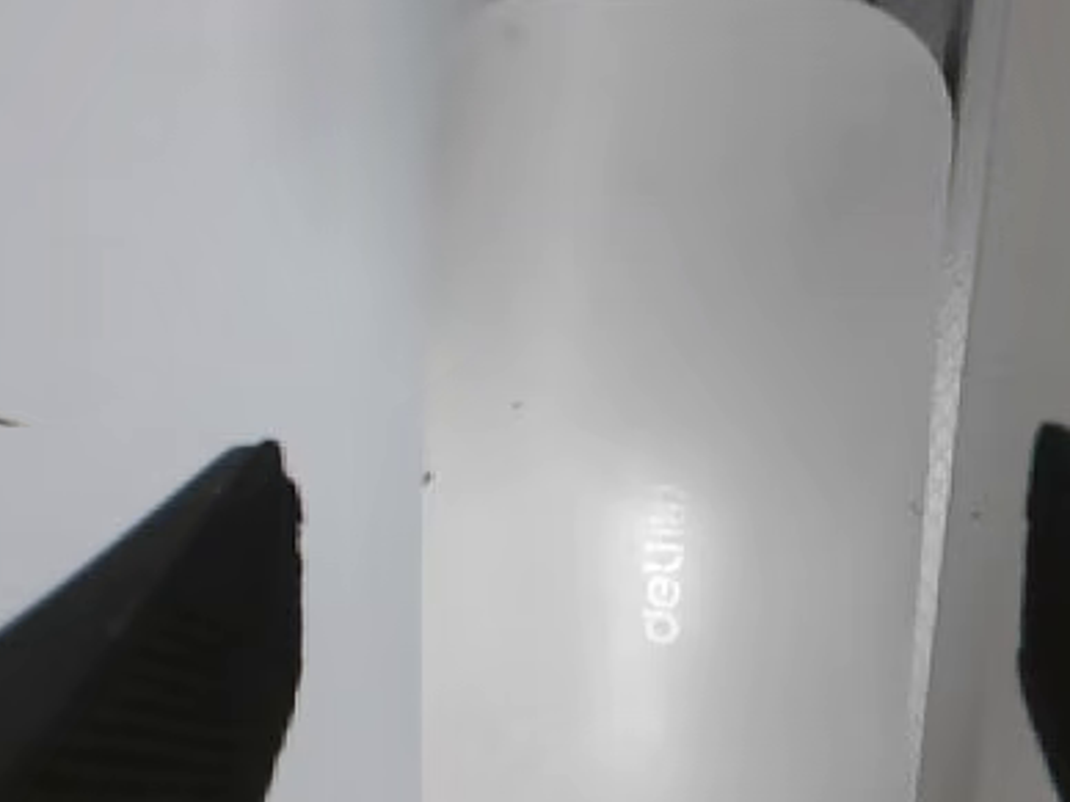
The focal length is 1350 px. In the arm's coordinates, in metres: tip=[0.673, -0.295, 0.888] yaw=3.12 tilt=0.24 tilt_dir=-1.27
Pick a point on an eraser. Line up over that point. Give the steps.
Eraser: at (677, 186)
Spot straight below the gripper: (679, 352)
Gap right in the picture ~ 0.000 m
Gap up in the picture ~ 0.022 m
Picture right, in the arm's axes = (cos(yaw), sin(yaw)) = (cos(3.12), sin(3.12)) = (-1.000, 0.022)
Picture up, in the arm's axes = (-sin(yaw), cos(yaw)) = (-0.022, -1.000)
Move = gap right * picture right + gap up * picture up = 0.000 * (-1.000, 0.022) + 0.022 * (-0.022, -1.000) = (0.000, -0.022) m
New position = tip + move = (0.673, -0.295) + (0.000, -0.022) = (0.673, -0.317) m
Length of the move = sqrt(0.000**2 + (-0.022)**2) = 0.022 m
Lined up before the move (within 0.02 m)? 0.022 >= 0.02, so no
